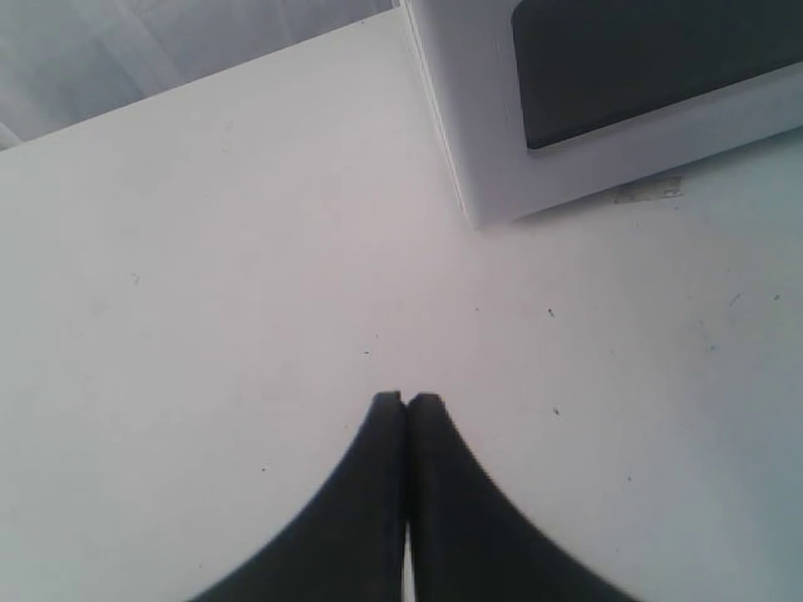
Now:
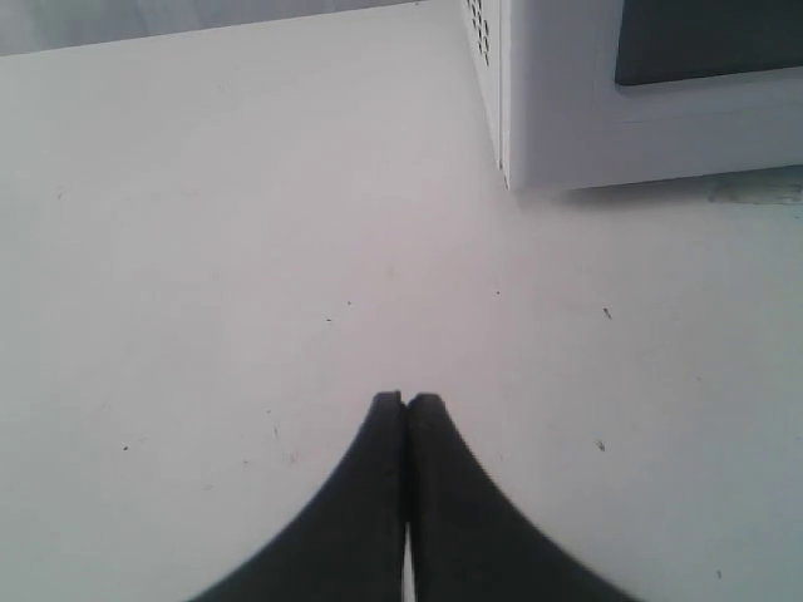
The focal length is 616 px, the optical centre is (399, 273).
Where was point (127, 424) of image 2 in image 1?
[258, 453]
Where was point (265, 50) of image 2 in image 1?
[246, 97]
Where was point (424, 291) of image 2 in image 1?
[426, 317]
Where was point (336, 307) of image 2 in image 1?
[369, 341]
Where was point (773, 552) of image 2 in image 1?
[656, 461]
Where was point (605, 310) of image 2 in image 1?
[549, 310]
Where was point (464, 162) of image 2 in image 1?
[434, 195]
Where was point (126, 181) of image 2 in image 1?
[181, 257]
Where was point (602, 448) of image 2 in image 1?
[555, 413]
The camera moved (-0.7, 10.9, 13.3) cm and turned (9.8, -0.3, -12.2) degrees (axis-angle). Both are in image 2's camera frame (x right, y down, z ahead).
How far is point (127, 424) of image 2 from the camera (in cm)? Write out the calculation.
Match in image 1: (258, 453)
Lens distortion: small
Corrected for the turn = (258, 453) rotated by (-9.8, 0.3, 12.2) degrees = (204, 537)
Shift in y = 537 - 424 = 113 px
Pixels from centre = 537 - 273 = 264 px
Depth = (focal length · move down - pixels from centre · move ahead) / shift = (616 · 10.9 - 264 · 13.3) / 113 = (6714.4 - 3511.2) / 113 = 3203.2 / 113 = 28.3 cm
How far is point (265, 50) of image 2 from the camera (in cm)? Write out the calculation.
Match in image 1: (246, 97)
Lens distortion: small
Corrected for the turn = (246, 97) rotated by (-9.8, 0.3, 12.2) degrees = (283, 179)
Shift in y = 179 - 50 = 129 px
Pixels from centre = 179 - 273 = -94 px
Depth = (focal length · move down - pixels from centre · move ahead) / shift = (616 · 10.9 - (-94) · 13.3) / 129 = (6714.4 - (-1250.2)) / 129 = 7964.6 / 129 = 61.7 cm
